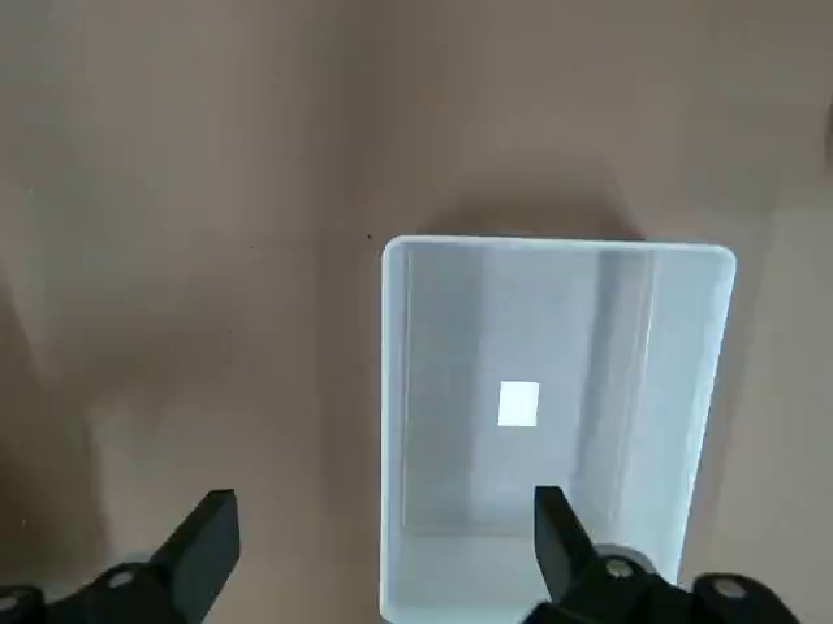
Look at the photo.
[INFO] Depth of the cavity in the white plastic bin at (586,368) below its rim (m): 0.092 m
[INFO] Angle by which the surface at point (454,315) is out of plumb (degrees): 90°
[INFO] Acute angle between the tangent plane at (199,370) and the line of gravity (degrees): 90°
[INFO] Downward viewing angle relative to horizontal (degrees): 76°
